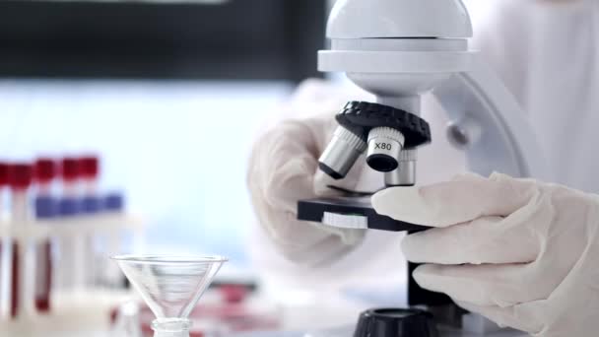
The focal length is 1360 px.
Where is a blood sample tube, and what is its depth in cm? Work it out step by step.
Pixel: (20, 249)
Endpoints: (18, 314), (20, 163)
Size in the image = sqrt((20 - 18)^2 + (314 - 163)^2) = 151 px
True size: about 11.5 cm
Depth = focal length * true size / size in the image = 1360 * 11.5 / 151 = 103.6 cm
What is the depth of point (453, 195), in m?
0.715
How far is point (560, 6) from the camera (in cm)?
103.8
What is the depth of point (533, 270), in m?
0.711
